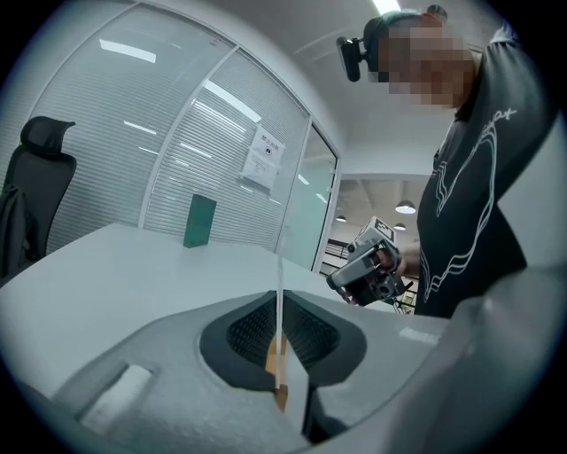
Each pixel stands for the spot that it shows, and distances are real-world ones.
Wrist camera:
A straight line from the spot at (254, 145) to the spot at (252, 180) would be 0.3 m long.
The spot at (356, 185) sits 4.4 m from the camera.
The z-distance from the camera to the spot at (287, 124) is 1.2 m.
Of the spot at (317, 247) and the spot at (254, 145), nearest the camera position is the spot at (254, 145).
Between the spot at (285, 223) and the spot at (287, 124), the distance is 1.0 m.
Comparing how far the spot at (319, 176) and the spot at (252, 180) are from the camera, the nearer is the spot at (252, 180).
The distance from the camera to the spot at (285, 223) is 1.4 m.
